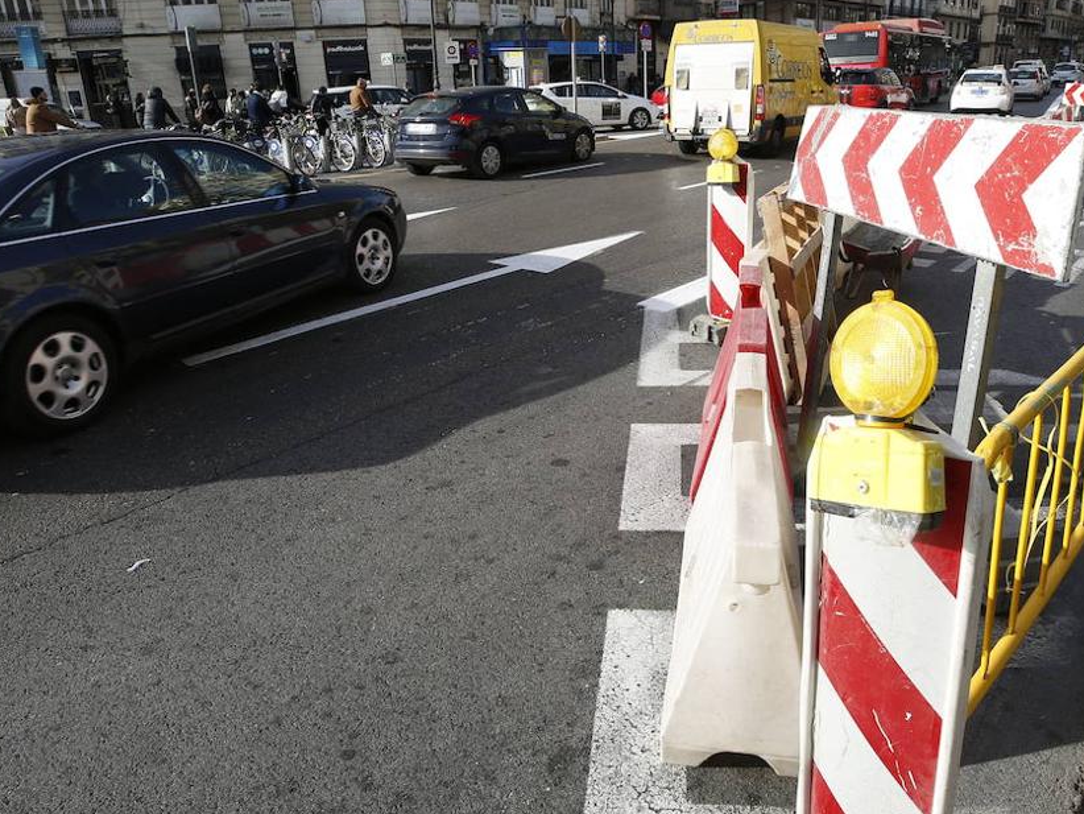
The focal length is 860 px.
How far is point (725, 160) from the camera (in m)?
5.141
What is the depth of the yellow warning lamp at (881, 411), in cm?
146.8
